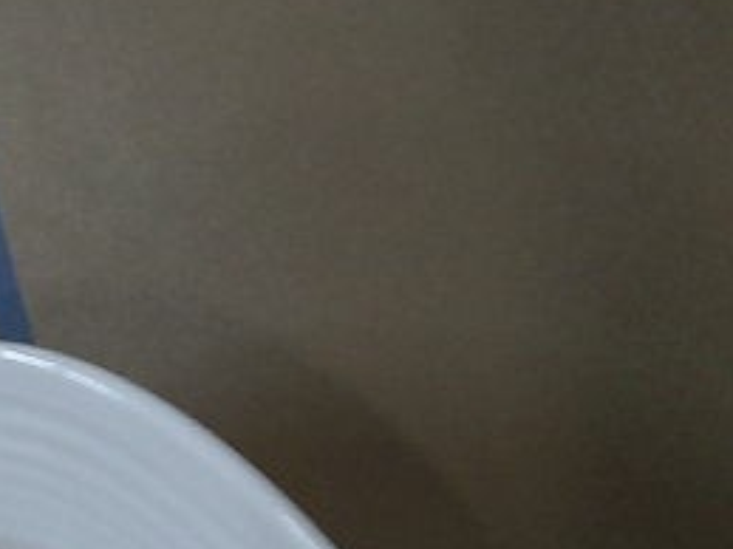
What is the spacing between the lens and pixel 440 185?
0.18 metres

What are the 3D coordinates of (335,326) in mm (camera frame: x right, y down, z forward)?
(-4, 7, 188)

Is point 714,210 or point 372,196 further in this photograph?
point 372,196

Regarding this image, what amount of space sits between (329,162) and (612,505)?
6.2 cm

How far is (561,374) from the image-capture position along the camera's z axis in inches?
6.51

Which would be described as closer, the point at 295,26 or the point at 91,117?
the point at 295,26

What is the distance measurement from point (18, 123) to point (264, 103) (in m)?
0.06

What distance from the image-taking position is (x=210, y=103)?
204mm

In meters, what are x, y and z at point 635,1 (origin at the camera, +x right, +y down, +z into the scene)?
(0.031, -0.032, 0.160)

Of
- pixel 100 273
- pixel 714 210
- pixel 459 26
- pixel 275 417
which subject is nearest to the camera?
pixel 714 210

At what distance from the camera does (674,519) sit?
156mm

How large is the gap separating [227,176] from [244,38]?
2.1 centimetres

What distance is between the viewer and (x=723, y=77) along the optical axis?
0.15m

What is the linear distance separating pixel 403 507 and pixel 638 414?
1.47 inches

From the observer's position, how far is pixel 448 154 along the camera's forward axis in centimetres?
17.6

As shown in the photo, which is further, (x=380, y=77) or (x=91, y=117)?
(x=91, y=117)

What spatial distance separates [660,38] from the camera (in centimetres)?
15.7

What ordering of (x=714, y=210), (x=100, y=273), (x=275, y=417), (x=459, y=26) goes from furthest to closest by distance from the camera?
(x=100, y=273), (x=275, y=417), (x=459, y=26), (x=714, y=210)

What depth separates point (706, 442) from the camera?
0.15 m

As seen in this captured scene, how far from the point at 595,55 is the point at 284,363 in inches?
2.50

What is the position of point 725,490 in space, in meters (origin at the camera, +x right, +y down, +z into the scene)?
(0.039, 0.024, 0.152)

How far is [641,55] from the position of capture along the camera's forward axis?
15.9 centimetres

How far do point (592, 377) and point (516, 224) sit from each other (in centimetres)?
2.1
